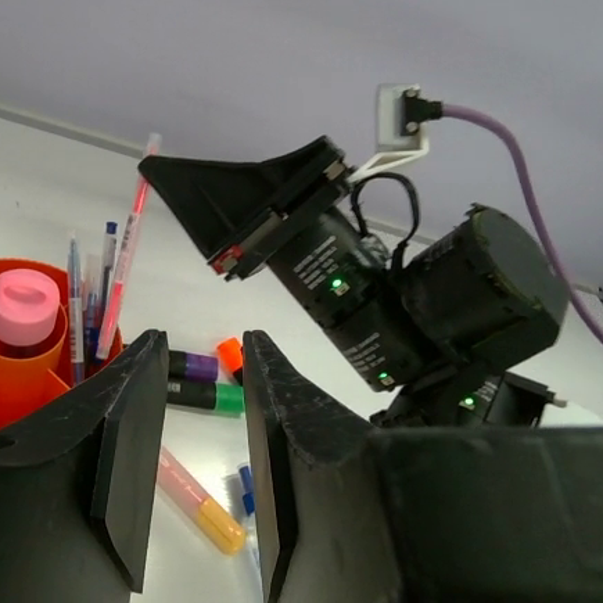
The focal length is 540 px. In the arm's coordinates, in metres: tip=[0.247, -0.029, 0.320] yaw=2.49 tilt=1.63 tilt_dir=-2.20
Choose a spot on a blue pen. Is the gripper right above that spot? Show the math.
Blue pen: at (74, 268)
Where the gripper would land: (56, 598)
Offset right in the image ≈ -0.042 m, after correcting for the viewing angle (in raw pixels, the point is right of the landing spot)
Offset up in the image ≈ 0.195 m
Image right, in the arm's axes = (cos(yaw), sin(yaw)) = (cos(2.49), sin(2.49)) = (-0.795, 0.606)
Image up, in the arm's axes = (-sin(yaw), cos(yaw)) = (-0.606, -0.795)
Move = offset right · image right + offset up · image up = -0.042 · (-0.795, 0.606) + 0.195 · (-0.606, -0.795) = (-0.085, -0.180) m
New position = tip + move = (0.247, -0.029) + (-0.085, -0.180) = (0.162, -0.209) m
Length of the move = √((-0.085)² + (-0.180)²) = 0.199 m
Lined up (within 0.02 m)? 0.199 ≥ 0.02, so no
